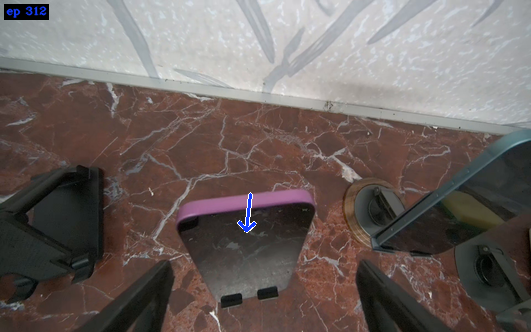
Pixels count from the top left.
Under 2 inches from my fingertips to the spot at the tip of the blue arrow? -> yes
